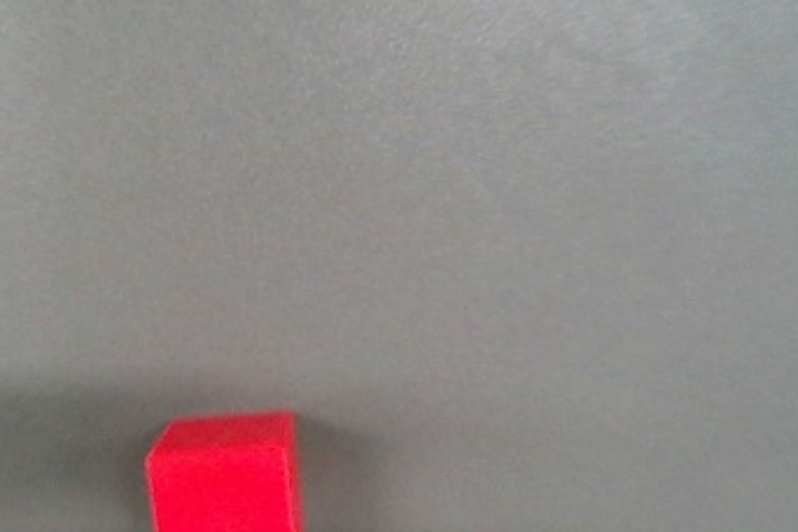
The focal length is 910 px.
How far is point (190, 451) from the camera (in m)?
0.219
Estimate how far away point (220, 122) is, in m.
0.243
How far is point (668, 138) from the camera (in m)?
0.241
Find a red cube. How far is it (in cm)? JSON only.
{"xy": [225, 477], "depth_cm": 21.6}
